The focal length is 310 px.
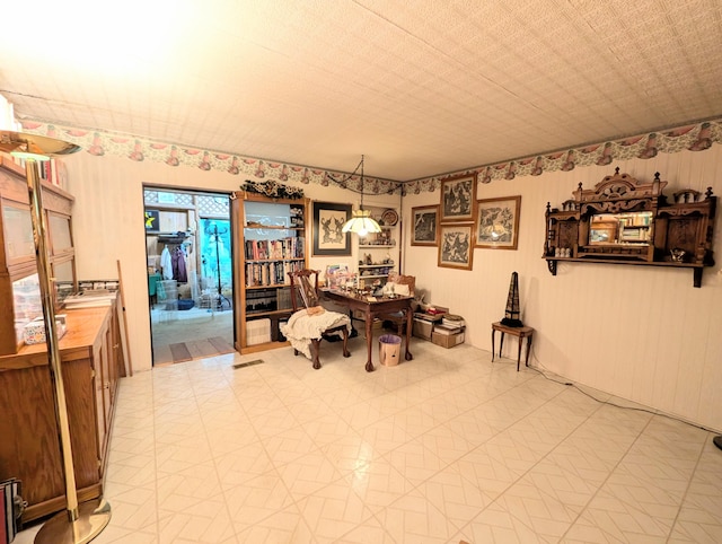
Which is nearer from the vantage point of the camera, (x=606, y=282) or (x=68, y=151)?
(x=68, y=151)

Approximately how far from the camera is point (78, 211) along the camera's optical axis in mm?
3146

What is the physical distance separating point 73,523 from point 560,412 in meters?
3.52

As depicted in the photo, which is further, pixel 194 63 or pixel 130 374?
pixel 130 374

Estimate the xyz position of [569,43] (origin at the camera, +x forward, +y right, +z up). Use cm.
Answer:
(165, 110, 121)

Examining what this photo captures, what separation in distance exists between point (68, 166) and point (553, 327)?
5.45 meters

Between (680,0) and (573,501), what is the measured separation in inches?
103

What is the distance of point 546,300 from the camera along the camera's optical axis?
12.2ft

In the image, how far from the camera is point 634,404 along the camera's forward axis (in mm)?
3027

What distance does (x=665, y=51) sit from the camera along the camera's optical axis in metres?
1.70

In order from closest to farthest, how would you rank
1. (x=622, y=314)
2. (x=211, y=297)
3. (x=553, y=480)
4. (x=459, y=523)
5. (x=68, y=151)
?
(x=68, y=151) < (x=459, y=523) < (x=553, y=480) < (x=622, y=314) < (x=211, y=297)

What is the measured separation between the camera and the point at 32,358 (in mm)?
1603

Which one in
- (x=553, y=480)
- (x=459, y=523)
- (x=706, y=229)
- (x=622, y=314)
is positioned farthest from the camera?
(x=622, y=314)

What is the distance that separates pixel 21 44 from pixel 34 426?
2.05 meters

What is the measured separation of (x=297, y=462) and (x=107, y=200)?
3.23m

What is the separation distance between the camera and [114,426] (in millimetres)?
2516

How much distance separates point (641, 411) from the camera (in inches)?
114

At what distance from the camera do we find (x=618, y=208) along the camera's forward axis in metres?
2.98

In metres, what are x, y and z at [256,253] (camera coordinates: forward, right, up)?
(4.15, -1.39, 0.25)

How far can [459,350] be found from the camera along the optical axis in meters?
4.38

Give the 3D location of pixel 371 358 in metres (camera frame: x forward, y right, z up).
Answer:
(3.79, 0.13, -1.05)

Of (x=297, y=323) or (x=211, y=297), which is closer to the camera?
(x=297, y=323)

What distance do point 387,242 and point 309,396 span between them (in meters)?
3.34
